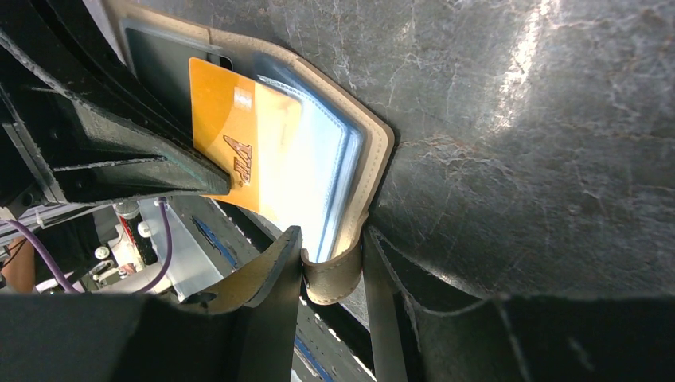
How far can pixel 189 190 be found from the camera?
18.6 cm

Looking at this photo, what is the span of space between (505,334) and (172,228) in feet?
1.89

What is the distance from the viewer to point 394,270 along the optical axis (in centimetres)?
9.3

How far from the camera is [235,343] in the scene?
5.2 cm

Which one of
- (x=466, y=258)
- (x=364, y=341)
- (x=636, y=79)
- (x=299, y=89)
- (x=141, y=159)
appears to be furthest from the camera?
(x=364, y=341)

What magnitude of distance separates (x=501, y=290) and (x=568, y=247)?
1.12 inches

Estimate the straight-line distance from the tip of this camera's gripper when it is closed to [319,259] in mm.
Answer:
33

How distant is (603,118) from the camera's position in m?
0.07

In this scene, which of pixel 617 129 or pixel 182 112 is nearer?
pixel 617 129

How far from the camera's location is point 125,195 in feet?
0.59

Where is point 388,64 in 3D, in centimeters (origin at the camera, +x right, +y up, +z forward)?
(1.7, 4.2, 11.1)

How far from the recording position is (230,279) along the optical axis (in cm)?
8.8

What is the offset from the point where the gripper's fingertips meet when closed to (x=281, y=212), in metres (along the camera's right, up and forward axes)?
(-0.028, 0.006, 0.038)

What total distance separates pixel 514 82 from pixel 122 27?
0.17 m

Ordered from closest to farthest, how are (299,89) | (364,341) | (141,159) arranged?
(299,89) → (141,159) → (364,341)

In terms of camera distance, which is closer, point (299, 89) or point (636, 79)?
point (636, 79)

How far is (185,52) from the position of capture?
152mm

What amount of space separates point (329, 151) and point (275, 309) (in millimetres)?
72

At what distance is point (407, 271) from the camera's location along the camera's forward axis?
0.09 metres

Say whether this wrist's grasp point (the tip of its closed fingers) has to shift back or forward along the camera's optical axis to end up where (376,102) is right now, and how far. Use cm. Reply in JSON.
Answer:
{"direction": "back", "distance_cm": 2.8}

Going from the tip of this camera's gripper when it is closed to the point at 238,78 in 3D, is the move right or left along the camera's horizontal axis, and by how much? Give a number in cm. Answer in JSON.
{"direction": "left", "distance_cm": 4.0}

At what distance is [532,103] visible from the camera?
0.270 feet

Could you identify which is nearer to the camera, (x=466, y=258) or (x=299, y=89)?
(x=466, y=258)

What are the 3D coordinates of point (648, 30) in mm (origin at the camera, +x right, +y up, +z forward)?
(58, 30, 63)

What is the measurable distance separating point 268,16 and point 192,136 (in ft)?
0.23

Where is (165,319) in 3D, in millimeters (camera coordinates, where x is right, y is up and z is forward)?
(-18, -14, 37)

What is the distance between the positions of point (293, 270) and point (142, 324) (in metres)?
0.08
